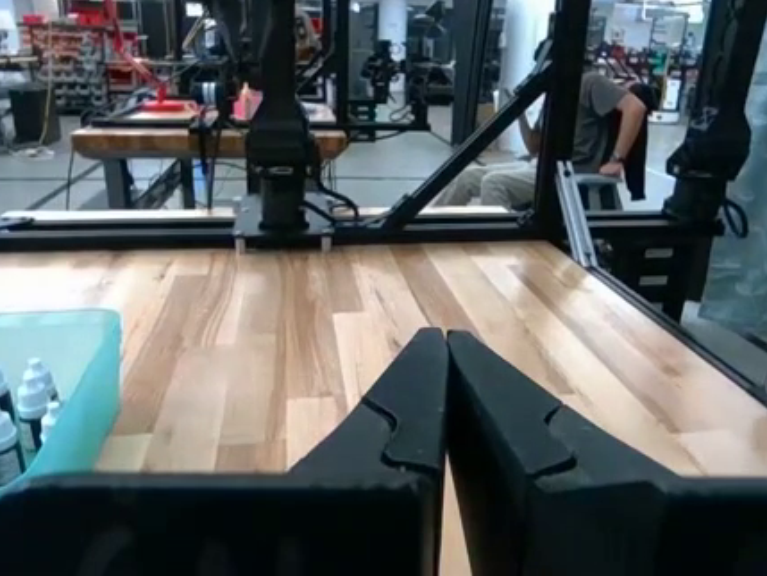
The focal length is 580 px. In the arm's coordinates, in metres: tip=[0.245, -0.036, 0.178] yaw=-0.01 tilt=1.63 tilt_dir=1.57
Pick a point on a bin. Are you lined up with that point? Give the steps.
Bin: at (92, 378)
Going straight down, the gripper lands: below the image
Gap right in the image ≈ -0.198 m
Gap up in the image ≈ 0.216 m
Image right, in the arm's axes = (cos(yaw), sin(yaw)) = (cos(-0.01), sin(-0.01)) = (1.000, -0.010)
Image up, in the arm's axes = (-sin(yaw), cos(yaw)) = (0.010, 1.000)
Move = gap right × image right + gap up × image up = -0.198 × (1.000, -0.010) + 0.216 × (0.010, 1.000) = (-0.196, 0.218) m
New position = tip + move = (0.245, -0.036) + (-0.196, 0.218) = (0.049, 0.182) m
Length of the move = √((-0.196)² + 0.218²) = 0.293 m
Lined up (within 0.02 m)? 0.293 ≥ 0.02, so no
